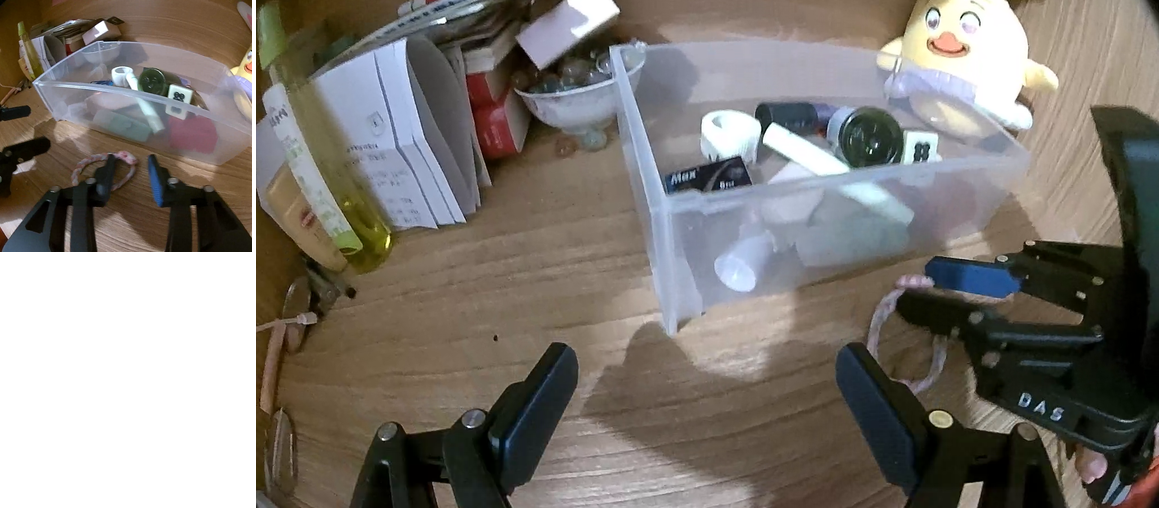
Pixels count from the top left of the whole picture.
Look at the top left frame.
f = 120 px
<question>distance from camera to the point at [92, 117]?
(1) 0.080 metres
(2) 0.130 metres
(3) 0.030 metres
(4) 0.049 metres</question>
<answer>2</answer>
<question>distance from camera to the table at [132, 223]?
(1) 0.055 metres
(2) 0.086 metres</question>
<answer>2</answer>
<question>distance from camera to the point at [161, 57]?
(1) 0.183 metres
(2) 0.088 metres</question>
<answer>1</answer>
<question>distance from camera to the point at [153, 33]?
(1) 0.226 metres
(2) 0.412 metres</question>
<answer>1</answer>
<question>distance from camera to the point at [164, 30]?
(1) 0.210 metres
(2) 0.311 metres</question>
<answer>1</answer>
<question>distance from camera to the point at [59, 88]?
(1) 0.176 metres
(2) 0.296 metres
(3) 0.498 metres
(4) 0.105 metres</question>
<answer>4</answer>
